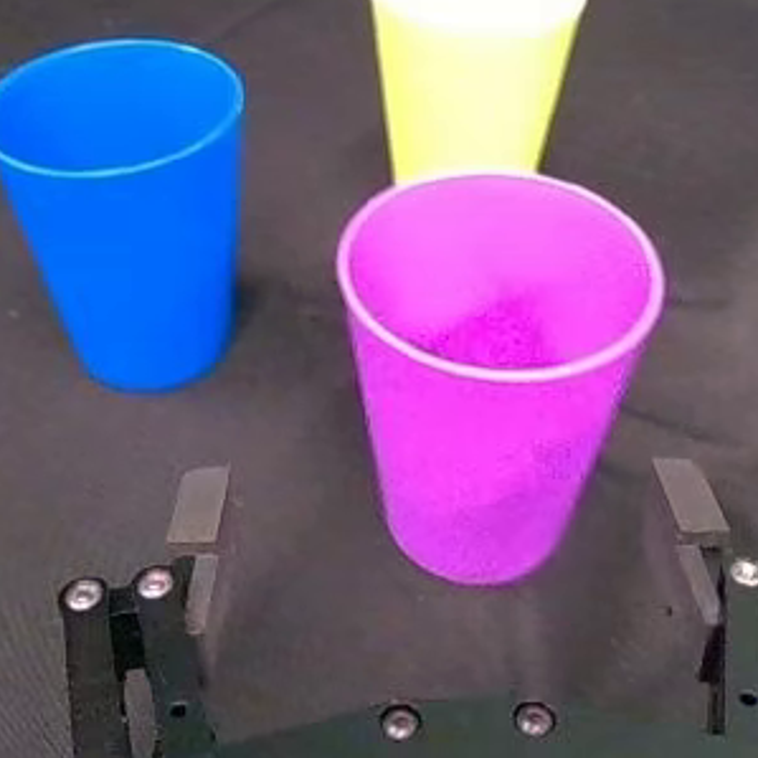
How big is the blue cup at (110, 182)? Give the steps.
Real size ~ 9.4 cm
Opposite edges: (110, 41), (110, 386)
Size in the image = 386 - 41 = 345 px
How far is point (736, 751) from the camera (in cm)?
11.7
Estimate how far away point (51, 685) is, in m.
0.214
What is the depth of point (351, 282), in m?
0.194
